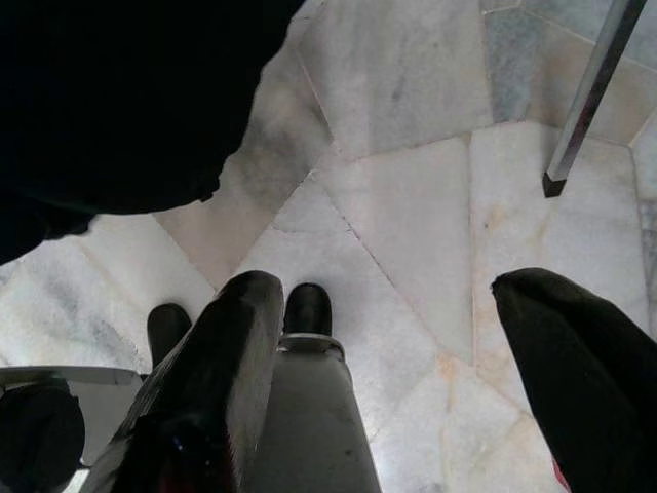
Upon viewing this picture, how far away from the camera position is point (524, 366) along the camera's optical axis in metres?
0.09

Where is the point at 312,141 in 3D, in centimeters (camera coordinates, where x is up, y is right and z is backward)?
(14.7, -2.3, -60.1)

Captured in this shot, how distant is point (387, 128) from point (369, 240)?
0.17m

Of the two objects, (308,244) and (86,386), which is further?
(308,244)

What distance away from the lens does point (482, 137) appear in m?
0.59

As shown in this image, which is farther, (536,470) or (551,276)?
(536,470)

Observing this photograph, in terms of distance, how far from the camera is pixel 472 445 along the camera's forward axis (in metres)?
0.61

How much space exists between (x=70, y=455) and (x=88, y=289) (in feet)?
1.19

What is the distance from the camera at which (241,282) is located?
0.290 feet

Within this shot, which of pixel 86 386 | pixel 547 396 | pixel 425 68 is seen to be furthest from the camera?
pixel 425 68

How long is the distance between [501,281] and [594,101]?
48.4 cm

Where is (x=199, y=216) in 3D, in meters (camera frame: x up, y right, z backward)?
(0.038, -0.189, -0.606)

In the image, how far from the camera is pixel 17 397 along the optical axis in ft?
0.91

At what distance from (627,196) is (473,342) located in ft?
1.00

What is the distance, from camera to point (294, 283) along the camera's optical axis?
0.61 meters

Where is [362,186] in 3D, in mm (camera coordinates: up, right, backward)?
(81, 51, -602)

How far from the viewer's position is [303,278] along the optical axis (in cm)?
61.1

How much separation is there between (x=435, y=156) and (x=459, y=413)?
1.251ft

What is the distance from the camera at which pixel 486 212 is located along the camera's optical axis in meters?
0.60

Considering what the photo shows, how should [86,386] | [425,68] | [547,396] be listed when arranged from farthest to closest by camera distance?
[425,68]
[86,386]
[547,396]

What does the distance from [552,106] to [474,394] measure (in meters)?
0.43

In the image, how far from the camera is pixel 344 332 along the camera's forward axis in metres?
0.61

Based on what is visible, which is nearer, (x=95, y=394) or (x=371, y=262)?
(x=95, y=394)
